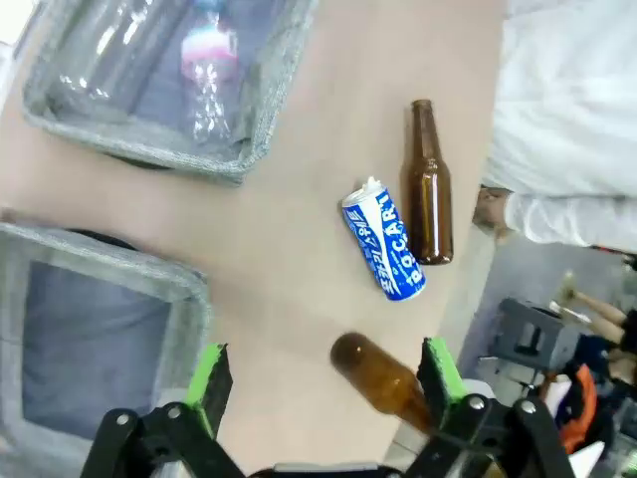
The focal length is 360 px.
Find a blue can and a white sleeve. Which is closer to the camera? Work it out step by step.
Blue can: pixel (370, 213), depth ≈ 35.9 cm
White sleeve: pixel (584, 221), depth ≈ 49.4 cm
Depths: 35.9 < 49.4
Answer: blue can
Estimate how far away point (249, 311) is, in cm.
37.5
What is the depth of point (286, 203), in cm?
37.5
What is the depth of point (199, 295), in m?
0.269
